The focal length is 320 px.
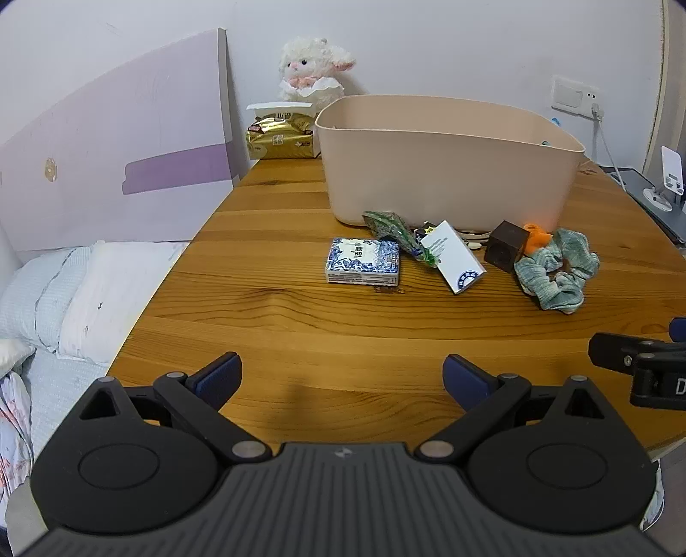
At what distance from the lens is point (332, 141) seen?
10.74 inches

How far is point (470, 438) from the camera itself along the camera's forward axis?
0.063m

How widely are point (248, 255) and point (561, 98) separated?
0.773 metres

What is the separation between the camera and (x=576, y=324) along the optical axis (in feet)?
0.769

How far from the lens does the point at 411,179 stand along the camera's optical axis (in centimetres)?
28.6

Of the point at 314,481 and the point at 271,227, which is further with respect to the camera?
the point at 271,227

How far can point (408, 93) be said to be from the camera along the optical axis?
0.635 metres

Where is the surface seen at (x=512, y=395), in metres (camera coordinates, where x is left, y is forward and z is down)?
(-0.050, 0.081, 0.035)

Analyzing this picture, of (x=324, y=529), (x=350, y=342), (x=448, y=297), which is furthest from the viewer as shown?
(x=448, y=297)

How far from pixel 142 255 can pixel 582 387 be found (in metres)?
0.999

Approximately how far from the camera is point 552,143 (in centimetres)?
30.9

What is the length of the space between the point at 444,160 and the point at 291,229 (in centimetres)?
19.3

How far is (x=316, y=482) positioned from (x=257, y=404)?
17.5 centimetres

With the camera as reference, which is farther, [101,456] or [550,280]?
[550,280]

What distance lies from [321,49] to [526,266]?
55.6 cm

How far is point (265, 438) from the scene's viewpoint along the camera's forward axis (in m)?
0.187

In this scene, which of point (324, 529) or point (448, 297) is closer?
point (324, 529)

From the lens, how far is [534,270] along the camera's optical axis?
0.258 m

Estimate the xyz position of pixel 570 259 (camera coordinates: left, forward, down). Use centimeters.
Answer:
(-22.0, 25.5, -1.8)

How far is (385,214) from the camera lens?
11.93 inches

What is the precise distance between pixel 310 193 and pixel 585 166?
587mm

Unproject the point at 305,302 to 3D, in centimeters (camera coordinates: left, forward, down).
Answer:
(3.4, 28.2, 2.1)

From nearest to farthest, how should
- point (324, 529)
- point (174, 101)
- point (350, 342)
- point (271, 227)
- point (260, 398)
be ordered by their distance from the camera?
point (324, 529), point (260, 398), point (350, 342), point (271, 227), point (174, 101)
